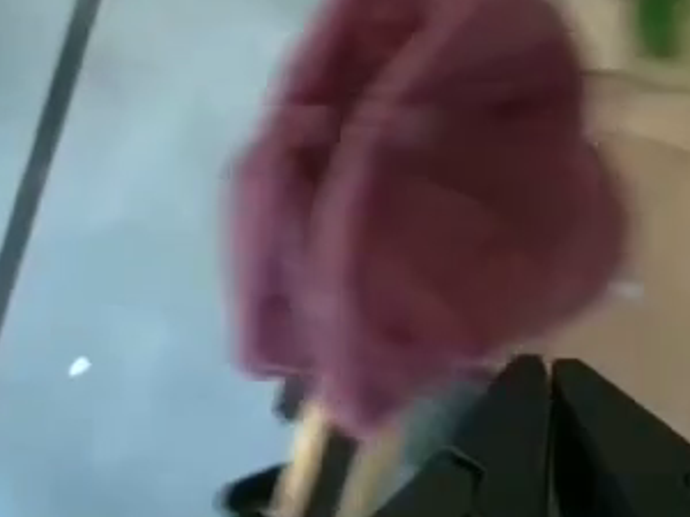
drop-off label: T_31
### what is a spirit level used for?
it's used to check whether a surface is perfectly horizontal or vertical.

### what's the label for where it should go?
T_31

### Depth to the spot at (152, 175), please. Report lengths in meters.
Close to 1.67 metres.

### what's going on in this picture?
a blurry, crumpled pinkish-maroon cloth is up close near the dark gripper, with a pale bluish surface with a dark line on the left and a tan area on the right.

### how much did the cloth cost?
can't tell from the photo

